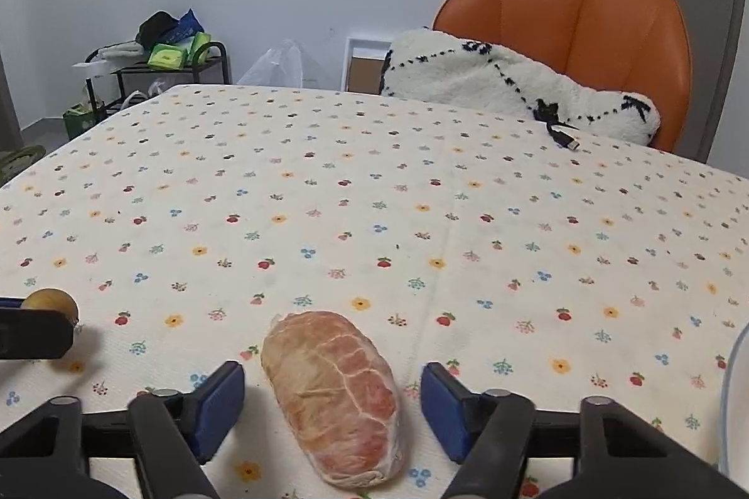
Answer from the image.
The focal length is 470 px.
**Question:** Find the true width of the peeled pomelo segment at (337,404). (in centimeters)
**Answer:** 3.8 centimeters.

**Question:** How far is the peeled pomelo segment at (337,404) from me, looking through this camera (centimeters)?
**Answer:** 14.1 centimeters.

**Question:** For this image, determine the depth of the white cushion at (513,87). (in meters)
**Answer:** 0.647 meters.

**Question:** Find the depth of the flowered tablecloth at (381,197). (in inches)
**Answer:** 10.5 inches.

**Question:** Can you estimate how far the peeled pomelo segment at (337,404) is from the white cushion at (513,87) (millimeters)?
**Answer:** 654 millimeters.

